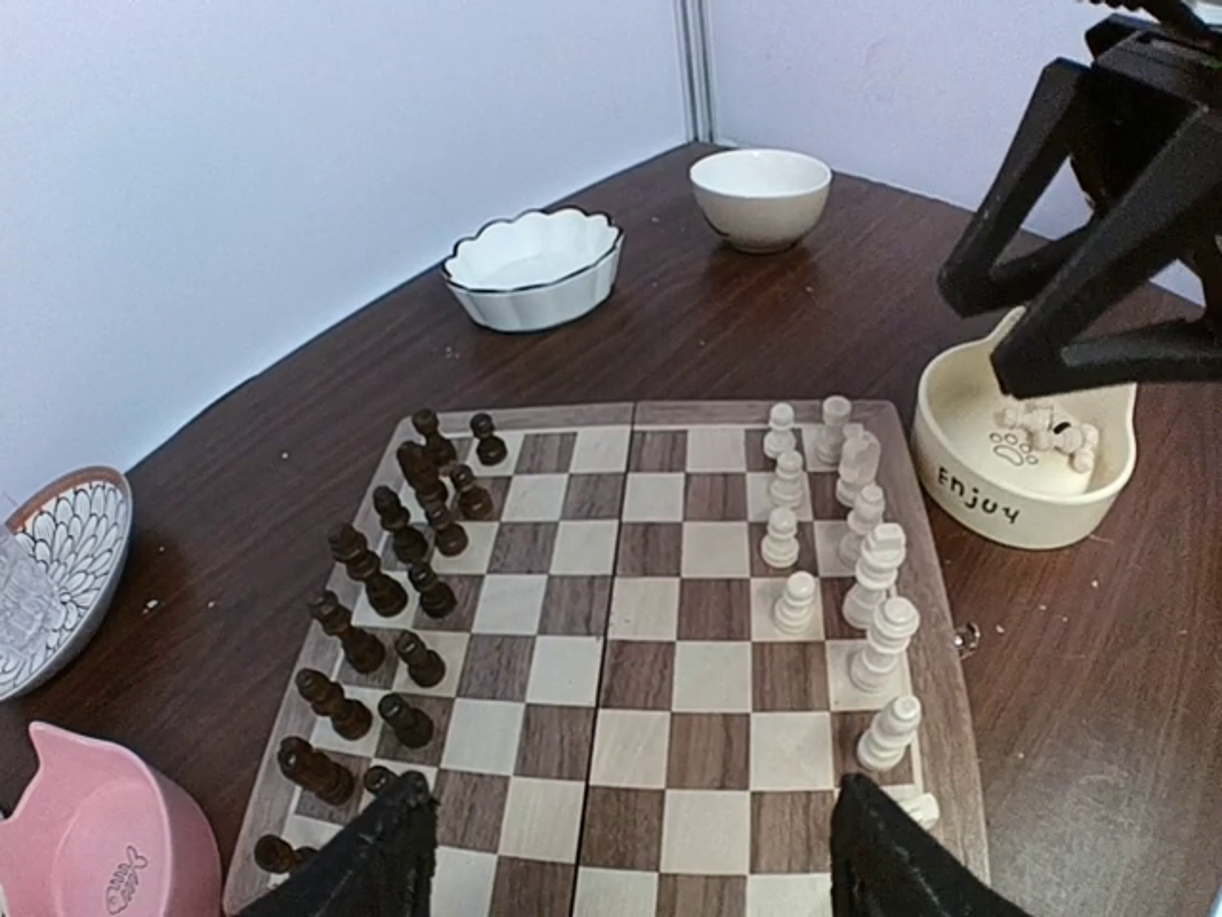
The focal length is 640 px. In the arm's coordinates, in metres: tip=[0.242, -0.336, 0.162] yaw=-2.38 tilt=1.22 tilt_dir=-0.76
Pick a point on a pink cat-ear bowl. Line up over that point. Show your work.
Pink cat-ear bowl: pixel (121, 822)
Where the gripper would land: (677, 907)
Error right in the picture: about -0.271 m
Error up in the picture: about 0.004 m
Picture right, in the arm's axes = (cos(yaw), sin(yaw)) = (cos(-2.38), sin(-2.38)) = (-0.724, -0.690)
Picture up, in the arm's axes = (-sin(yaw), cos(yaw)) = (0.690, -0.724)
Move = error right * picture right + error up * picture up = -0.271 * (-0.724, -0.690) + 0.004 * (0.690, -0.724) = (0.199, 0.184) m
New position = tip + move = (0.242, -0.336) + (0.199, 0.184) = (0.441, -0.152) m
Length of the move = sqrt(0.199^2 + 0.184^2) = 0.271 m
Lined up before the move (within 0.02 m)? 0.271 >= 0.02, so no
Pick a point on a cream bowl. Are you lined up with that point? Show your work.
Cream bowl: pixel (760, 199)
Where the gripper would land: (677, 907)
Error right in the picture: about 0.085 m
Error up in the picture: about 0.436 m
Picture right, in the arm's axes = (cos(yaw), sin(yaw)) = (cos(-2.38), sin(-2.38)) = (-0.724, -0.690)
Picture up, in the arm's axes = (-sin(yaw), cos(yaw)) = (0.690, -0.724)
Move = error right * picture right + error up * picture up = 0.085 * (-0.724, -0.690) + 0.436 * (0.690, -0.724) = (0.239, -0.374) m
New position = tip + move = (0.242, -0.336) + (0.239, -0.374) = (0.481, -0.710) m
Length of the move = sqrt(0.239^2 + (-0.374)^2) = 0.444 m
Lined up (within 0.02 m)? 0.444 >= 0.02, so no
